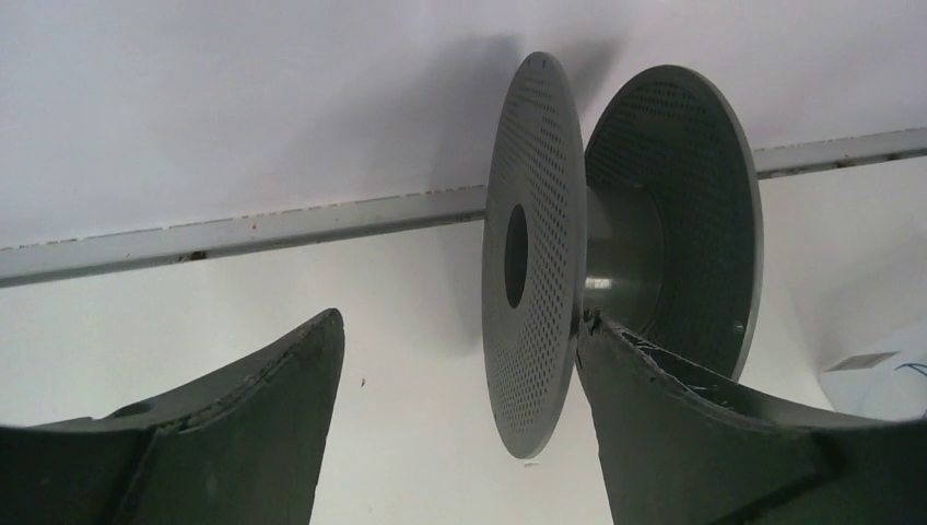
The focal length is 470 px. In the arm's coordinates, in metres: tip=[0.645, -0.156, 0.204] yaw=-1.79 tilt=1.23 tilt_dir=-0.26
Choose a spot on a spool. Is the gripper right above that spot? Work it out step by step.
Spool: at (536, 252)
Spot straight below the gripper: (430, 379)
Error right in the image ≈ 0.033 m
Error up in the image ≈ 0.034 m
Image right, in the arm's axes = (cos(yaw), sin(yaw)) = (cos(-1.79), sin(-1.79)) = (-0.217, -0.976)
Image up, in the arm's axes = (-sin(yaw), cos(yaw)) = (0.976, -0.217)
Move = error right * image right + error up * image up = 0.033 * (-0.217, -0.976) + 0.034 * (0.976, -0.217) = (0.026, -0.040) m
Target = tip + move = (0.645, -0.156) + (0.026, -0.040) = (0.671, -0.196) m
Distance to move = sqrt(0.026^2 + (-0.040)^2) = 0.048 m
Lined up (within 0.02 m)? 0.048 >= 0.02, so no
